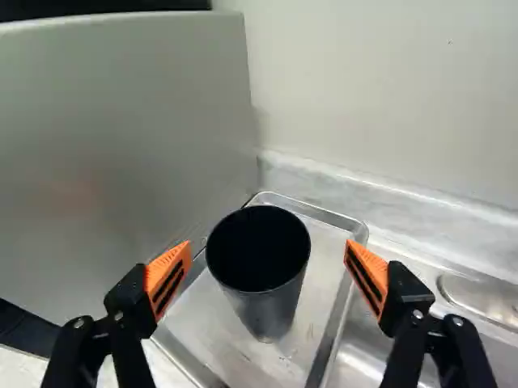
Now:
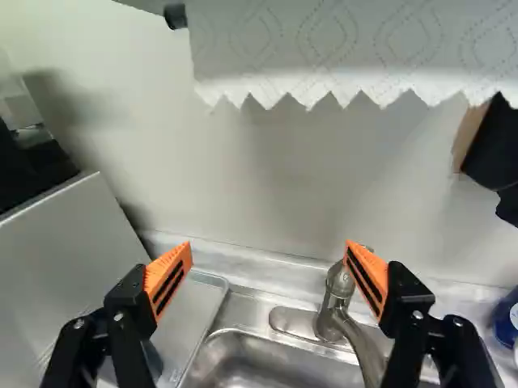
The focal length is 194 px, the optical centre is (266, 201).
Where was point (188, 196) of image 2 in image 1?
[344, 84]
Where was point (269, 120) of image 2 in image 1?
out of view
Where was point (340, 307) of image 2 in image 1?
out of view
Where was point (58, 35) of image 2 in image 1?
out of view
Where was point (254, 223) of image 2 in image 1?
[451, 139]
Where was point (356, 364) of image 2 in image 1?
out of view
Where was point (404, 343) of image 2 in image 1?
on the gripper
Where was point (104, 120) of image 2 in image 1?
out of view
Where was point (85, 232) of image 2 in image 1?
[213, 105]
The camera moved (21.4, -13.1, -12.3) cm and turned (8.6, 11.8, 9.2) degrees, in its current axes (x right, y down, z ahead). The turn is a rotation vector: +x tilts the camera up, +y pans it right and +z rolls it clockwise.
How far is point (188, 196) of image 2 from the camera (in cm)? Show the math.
Same point in image 1: (344, 84)
Lens distortion: small
Without the rotation = (344, 84) rotated by (-8.6, -11.8, -9.2) degrees = (282, 119)
Parallax in x = 282 - 188 = 94 px
Pixels from centre = 282 - 266 = 16 px
Depth = (focal length * move right - pixels from centre * move ahead) / parallax = (194 * 21.4 - 16 * (-12.3)) / 94 = (4151.6 - (-196.8)) / 94 = 4348.4 / 94 = 46.3 cm
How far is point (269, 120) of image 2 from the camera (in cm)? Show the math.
Same point in image 1: out of view, so can't triangulate
Estimated depth ≈ 31.6 cm
